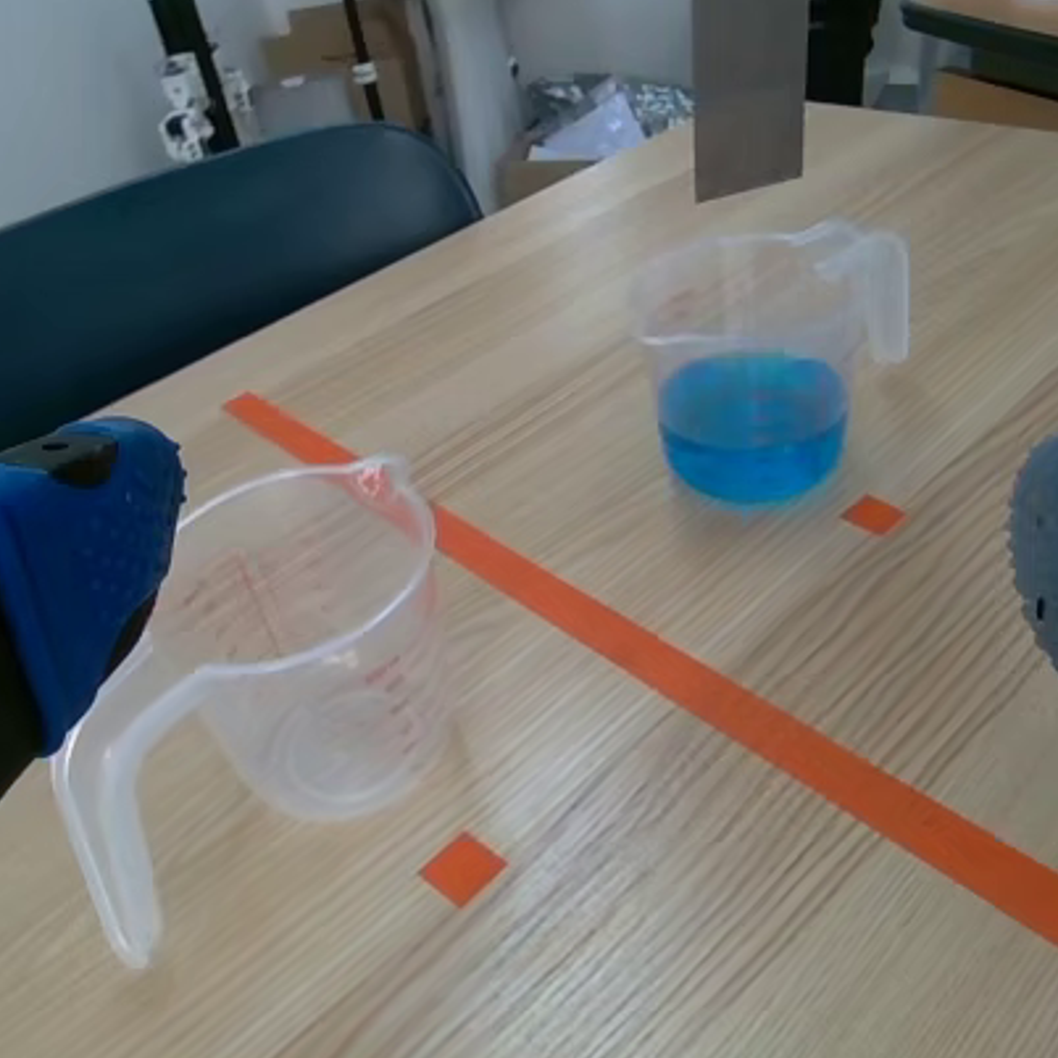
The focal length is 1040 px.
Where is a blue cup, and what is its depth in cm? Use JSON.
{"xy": [761, 361], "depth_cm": 37.9}
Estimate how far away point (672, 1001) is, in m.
0.27
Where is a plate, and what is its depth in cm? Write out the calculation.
Pixel: (751, 6)
Edge pixels: (693, 17), (806, 17)
Size in the image = 806 - 693 = 113 px
Physical size ≈ 3.5 cm
Distance = focal length × physical size / size in the image = 1040 × 3.5 / 113 = 32.2 cm
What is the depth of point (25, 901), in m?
0.33
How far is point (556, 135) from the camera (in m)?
2.41
